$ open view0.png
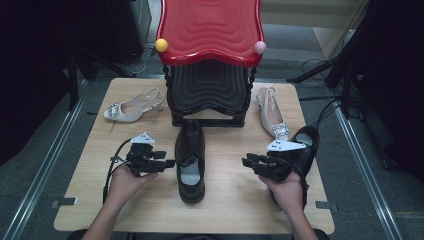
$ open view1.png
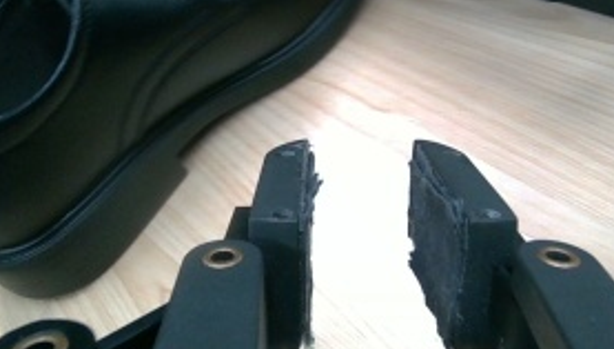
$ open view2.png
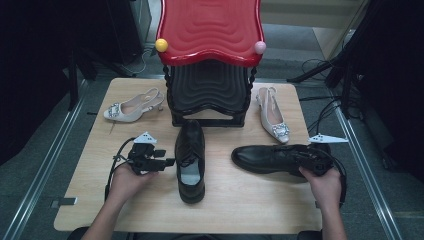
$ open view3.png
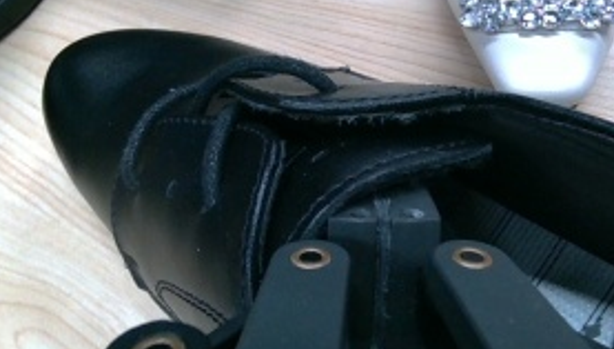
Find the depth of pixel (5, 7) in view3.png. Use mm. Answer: 276
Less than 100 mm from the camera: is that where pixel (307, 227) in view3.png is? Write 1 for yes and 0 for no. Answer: 1
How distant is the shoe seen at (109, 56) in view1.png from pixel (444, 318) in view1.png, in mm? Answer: 153
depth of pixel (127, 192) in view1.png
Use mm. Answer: 217
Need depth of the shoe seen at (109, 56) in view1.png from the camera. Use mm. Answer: 180
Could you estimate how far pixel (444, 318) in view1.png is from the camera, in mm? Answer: 86
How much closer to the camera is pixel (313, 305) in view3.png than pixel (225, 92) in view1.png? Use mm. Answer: 173
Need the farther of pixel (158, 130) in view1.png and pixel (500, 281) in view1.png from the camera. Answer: pixel (158, 130) in view1.png
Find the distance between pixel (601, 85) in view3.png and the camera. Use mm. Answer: 184
